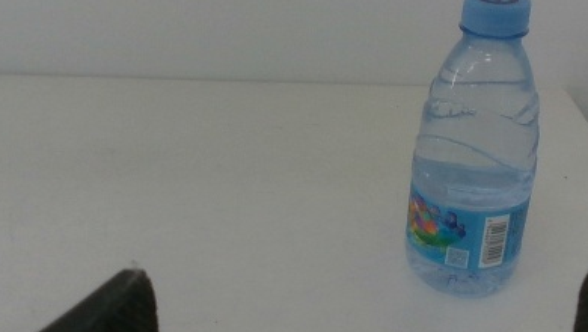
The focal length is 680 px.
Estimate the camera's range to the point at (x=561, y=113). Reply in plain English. The point at (x=561, y=113) has a depth from the camera of 59.3 cm.
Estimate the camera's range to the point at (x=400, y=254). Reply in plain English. The point at (x=400, y=254) has a depth from the camera of 41.4 cm.
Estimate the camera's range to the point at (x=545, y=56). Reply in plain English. The point at (x=545, y=56) has a depth from the camera of 62.1 cm.
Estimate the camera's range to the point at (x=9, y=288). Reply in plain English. The point at (x=9, y=288) has a depth from the camera of 38.5 cm.
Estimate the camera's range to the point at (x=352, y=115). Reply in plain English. The point at (x=352, y=115) has a depth from the camera of 58.4 cm.
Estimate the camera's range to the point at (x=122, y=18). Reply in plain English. The point at (x=122, y=18) has a depth from the camera of 62.1 cm.
